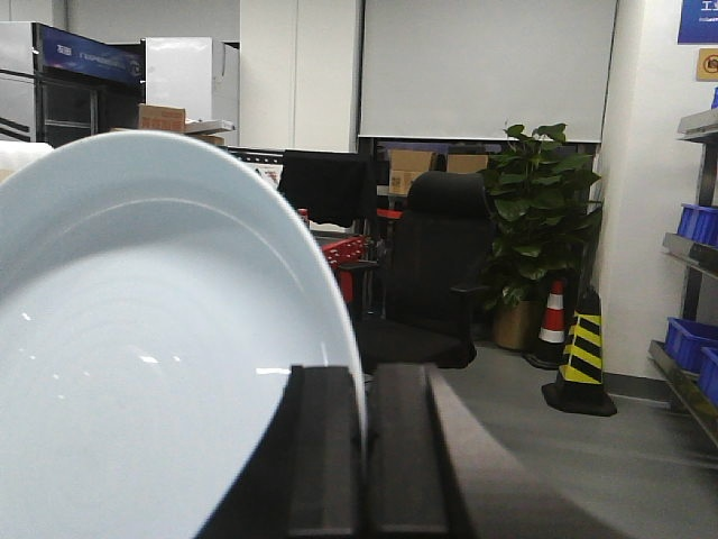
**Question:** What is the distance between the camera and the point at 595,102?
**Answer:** 3.19 m

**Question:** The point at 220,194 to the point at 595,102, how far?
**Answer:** 3.43 m

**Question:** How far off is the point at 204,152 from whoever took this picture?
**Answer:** 0.16 m

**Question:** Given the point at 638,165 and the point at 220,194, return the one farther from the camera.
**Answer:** the point at 638,165

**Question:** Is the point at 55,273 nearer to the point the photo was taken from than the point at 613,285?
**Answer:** yes

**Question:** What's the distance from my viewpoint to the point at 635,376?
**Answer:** 2.68 m

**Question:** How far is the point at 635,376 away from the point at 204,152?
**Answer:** 2.94 m

